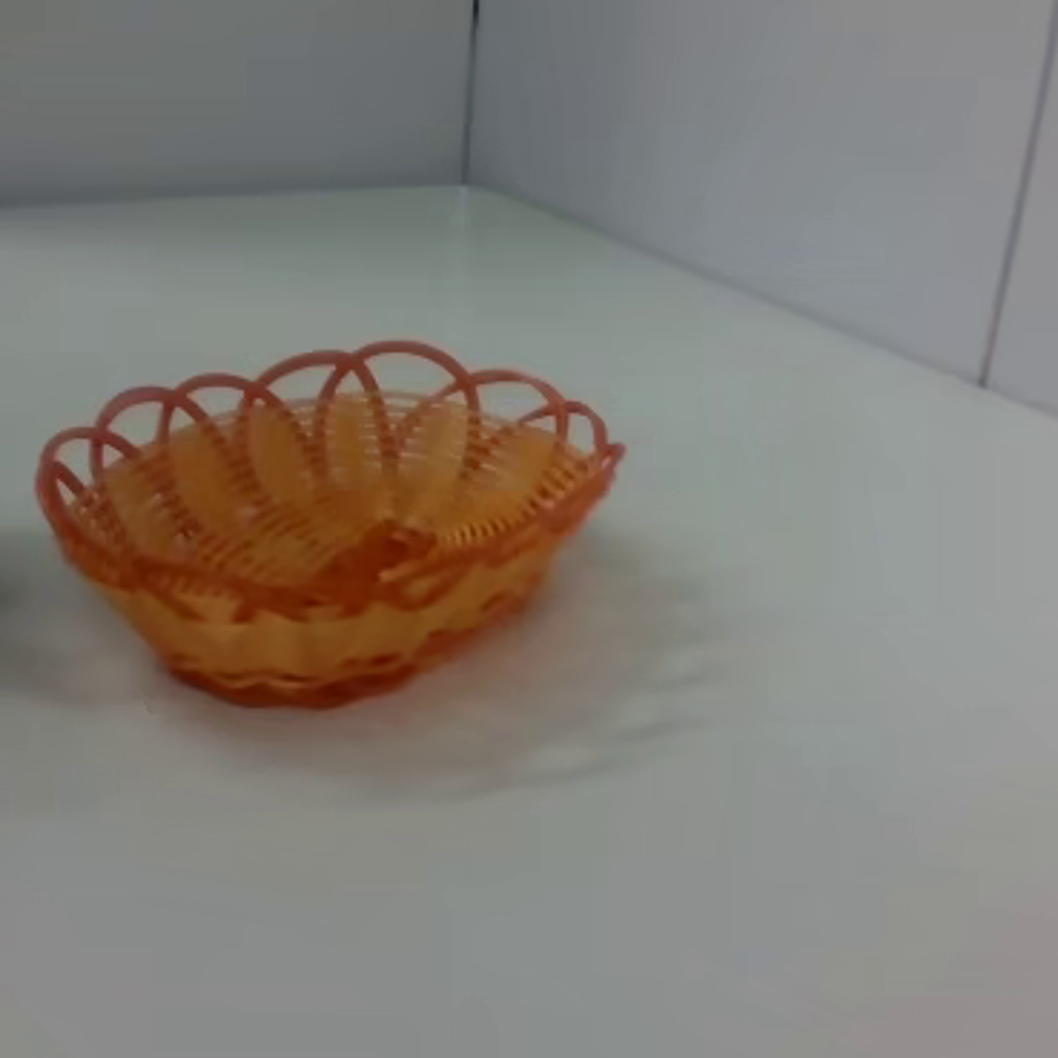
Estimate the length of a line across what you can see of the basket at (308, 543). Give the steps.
Real size ≈ 13.3 cm
Edge pixels: (90, 578), (615, 468)
Size in pixels = sqrt((615 - 90)^2 + (578 - 468)^2) = 536 px
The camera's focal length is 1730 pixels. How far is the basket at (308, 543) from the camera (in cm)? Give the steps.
Depth = focal length * real size / size in pixels = 1730 * 13.3 / 536 = 42.9 cm
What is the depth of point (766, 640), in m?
0.458
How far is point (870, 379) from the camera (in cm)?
67.3
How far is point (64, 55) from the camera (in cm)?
86.4
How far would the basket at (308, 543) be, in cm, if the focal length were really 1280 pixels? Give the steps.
Depth = focal length * real size / size in pixels = 1280 * 13.3 / 536 = 31.8 cm
